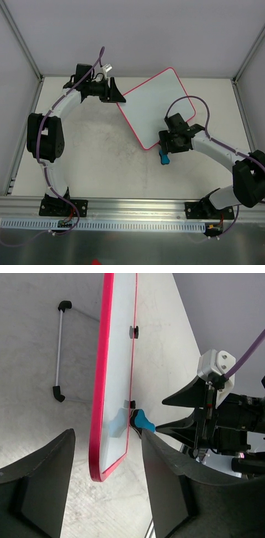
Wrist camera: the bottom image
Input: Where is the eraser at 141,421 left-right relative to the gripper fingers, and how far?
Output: Right by 6.6 cm
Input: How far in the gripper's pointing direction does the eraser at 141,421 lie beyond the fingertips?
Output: About 17.9 cm
